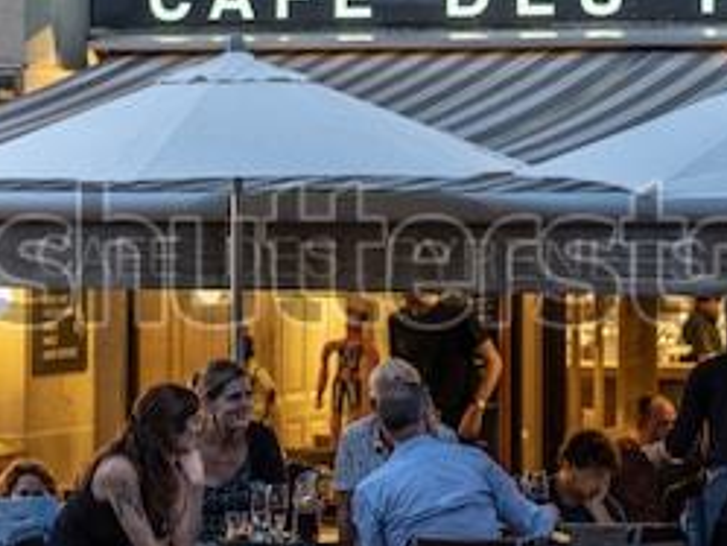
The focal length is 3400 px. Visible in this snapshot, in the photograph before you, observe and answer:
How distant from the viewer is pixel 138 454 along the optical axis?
1172 centimetres

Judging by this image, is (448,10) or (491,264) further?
(448,10)

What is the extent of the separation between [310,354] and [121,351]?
1.06 metres

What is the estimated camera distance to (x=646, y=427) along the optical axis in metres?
16.5

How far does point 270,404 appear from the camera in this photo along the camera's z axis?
1870 centimetres

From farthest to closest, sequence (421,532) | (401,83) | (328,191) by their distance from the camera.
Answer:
(401,83) > (328,191) > (421,532)

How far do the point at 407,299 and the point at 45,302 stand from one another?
198 centimetres

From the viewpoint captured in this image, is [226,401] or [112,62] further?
[112,62]

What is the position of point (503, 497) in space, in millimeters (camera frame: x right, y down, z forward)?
(479, 769, 11606)

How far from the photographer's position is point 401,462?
11.6m

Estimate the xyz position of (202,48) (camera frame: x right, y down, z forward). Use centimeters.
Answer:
(-87, -122, 1842)

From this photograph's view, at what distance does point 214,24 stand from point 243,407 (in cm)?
598

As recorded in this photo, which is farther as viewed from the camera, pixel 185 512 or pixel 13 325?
pixel 13 325

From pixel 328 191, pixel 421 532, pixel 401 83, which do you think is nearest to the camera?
pixel 421 532

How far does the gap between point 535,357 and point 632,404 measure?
61 cm

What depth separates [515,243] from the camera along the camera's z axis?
45.7ft

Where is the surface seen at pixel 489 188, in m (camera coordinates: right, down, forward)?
(0.52, -0.35, 13.94)

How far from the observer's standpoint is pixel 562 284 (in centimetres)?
1389

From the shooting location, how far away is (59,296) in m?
18.6

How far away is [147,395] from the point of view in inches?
463

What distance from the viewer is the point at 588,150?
12816 millimetres

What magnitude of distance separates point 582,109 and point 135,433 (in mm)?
5380

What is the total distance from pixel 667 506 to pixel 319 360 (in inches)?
172
